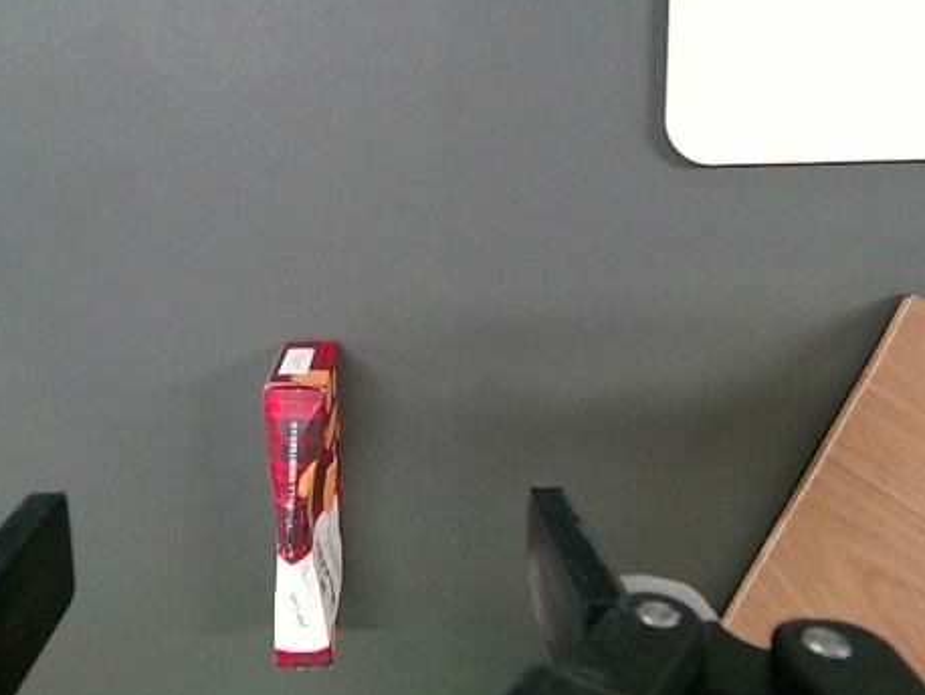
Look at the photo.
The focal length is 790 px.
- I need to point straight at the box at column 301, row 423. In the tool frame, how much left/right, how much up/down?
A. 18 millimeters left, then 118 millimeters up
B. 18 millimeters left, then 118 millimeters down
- B
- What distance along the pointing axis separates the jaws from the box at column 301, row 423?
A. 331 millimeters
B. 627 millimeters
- A
